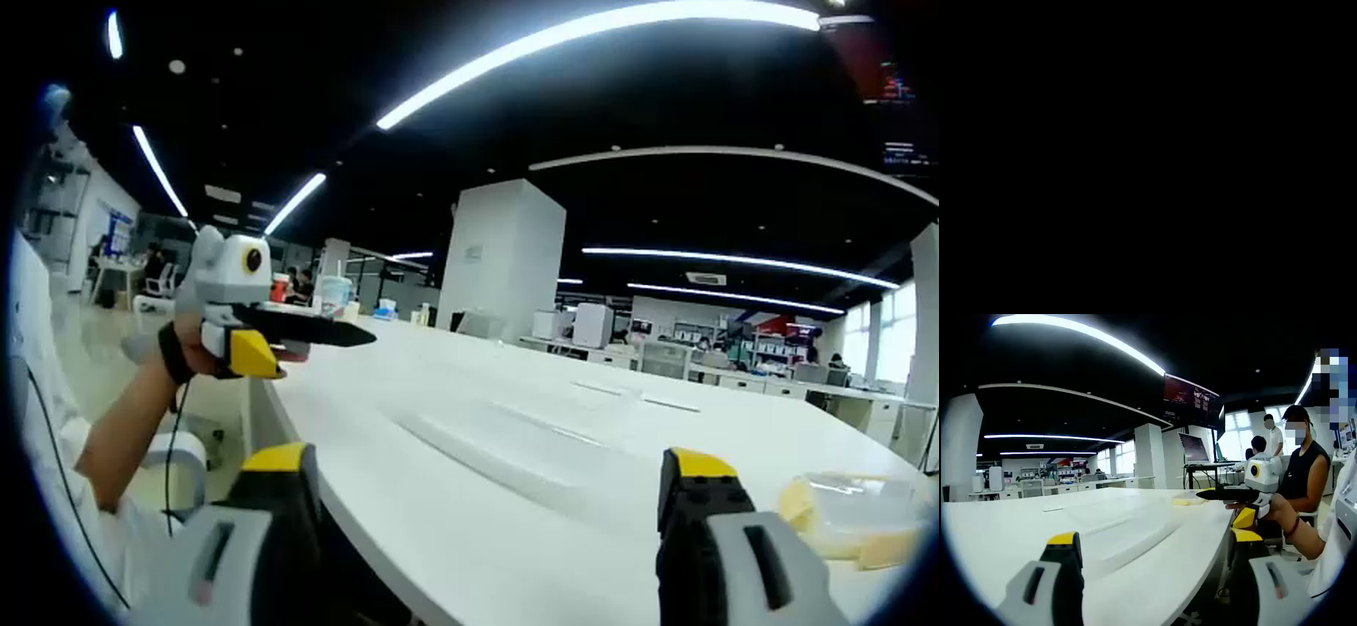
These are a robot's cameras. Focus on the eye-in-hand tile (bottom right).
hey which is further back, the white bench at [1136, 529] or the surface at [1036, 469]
The surface at [1036, 469] is the farther one.

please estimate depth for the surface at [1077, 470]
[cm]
The surface at [1077, 470] sits about 501.6 centimeters away.

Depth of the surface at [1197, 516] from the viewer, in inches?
That's 12.6 inches.

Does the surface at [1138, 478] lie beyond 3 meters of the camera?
yes

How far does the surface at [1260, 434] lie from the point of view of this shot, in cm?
It's roughly 332.3 centimeters from the lens.

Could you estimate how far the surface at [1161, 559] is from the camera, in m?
About 0.163 meters from the camera.

